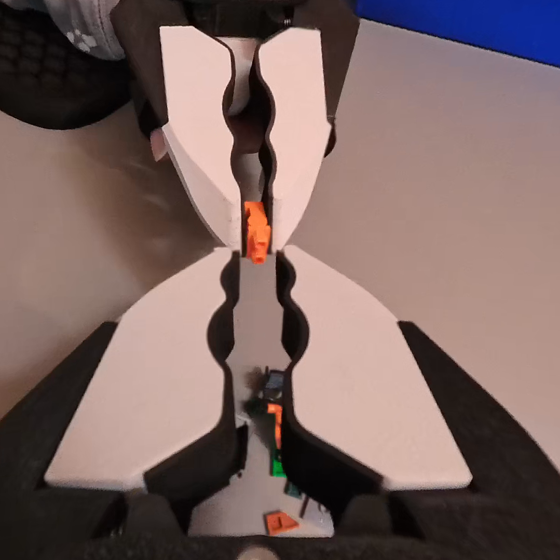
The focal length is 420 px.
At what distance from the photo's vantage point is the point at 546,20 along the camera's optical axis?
1.060 feet

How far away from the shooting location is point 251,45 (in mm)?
180

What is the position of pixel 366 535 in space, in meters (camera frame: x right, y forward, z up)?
(0.011, 0.057, -0.034)

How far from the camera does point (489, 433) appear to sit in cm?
7.2

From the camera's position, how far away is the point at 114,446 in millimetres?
67

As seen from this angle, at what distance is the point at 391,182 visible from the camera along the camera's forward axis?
0.29 m

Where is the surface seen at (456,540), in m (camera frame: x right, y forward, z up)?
(0.024, 0.058, -0.035)

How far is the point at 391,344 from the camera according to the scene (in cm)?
9.0

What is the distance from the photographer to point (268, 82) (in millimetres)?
160

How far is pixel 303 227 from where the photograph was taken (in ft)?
0.86

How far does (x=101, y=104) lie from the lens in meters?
0.27

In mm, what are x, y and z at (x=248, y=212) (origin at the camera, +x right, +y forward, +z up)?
(-12, 156, 26)
